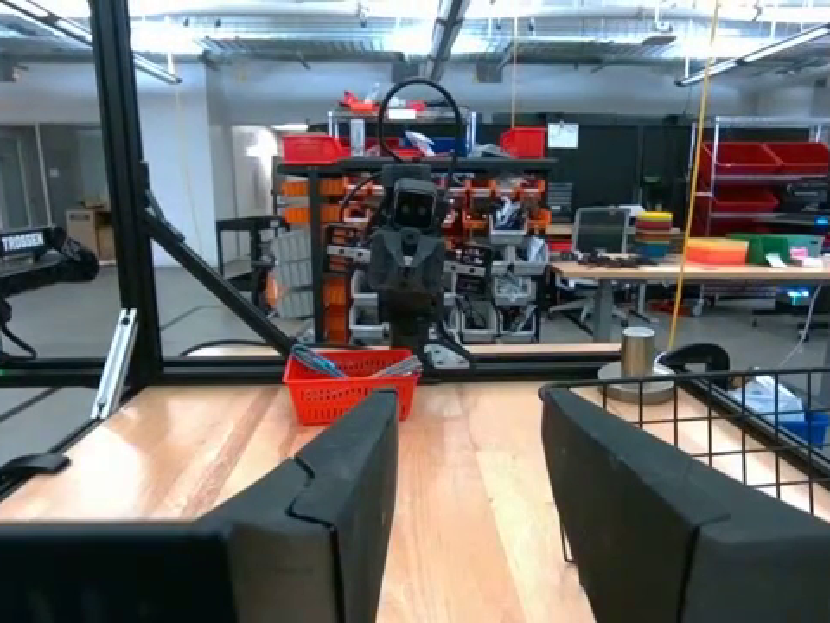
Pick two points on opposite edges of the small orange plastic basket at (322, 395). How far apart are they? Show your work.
Actual size ≈ 14.1 cm
Edge pixels: (290, 389), (417, 381)
Size in pixels = √((417 - 290)² + (389 - 381)²) = 127 px
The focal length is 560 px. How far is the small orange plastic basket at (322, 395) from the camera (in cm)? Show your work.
Distance from the camera = focal length × actual size / size in pixels = 560 × 14.1 / 127 = 62.2 cm
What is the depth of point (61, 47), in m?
4.93
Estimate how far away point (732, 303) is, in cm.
475.6
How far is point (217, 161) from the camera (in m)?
5.23
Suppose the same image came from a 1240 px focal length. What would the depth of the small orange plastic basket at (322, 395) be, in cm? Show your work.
Distance from the camera = focal length × actual size / size in pixels = 1240 × 14.1 / 127 = 137.7 cm
